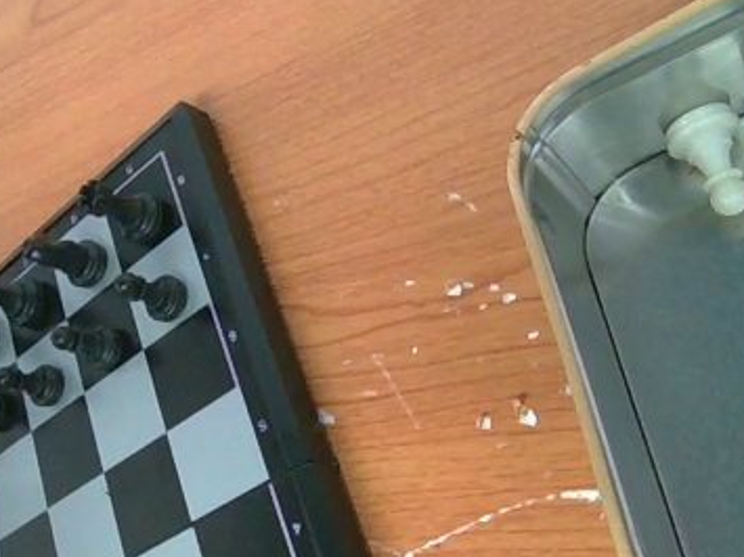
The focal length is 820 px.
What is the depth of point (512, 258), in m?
0.225
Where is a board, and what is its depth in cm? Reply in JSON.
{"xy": [164, 522], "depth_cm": 26.3}
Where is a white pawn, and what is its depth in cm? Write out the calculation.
Location: (698, 139)
Edges: (698, 110), (715, 211)
Size in pixels = √((715 - 698)² + (211 - 110)²) = 102 px
Real size ≈ 2.3 cm
Depth = focal length · real size / size in pixels = 820 · 2.3 / 102 = 18.5 cm
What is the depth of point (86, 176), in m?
0.338
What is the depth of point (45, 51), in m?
0.368
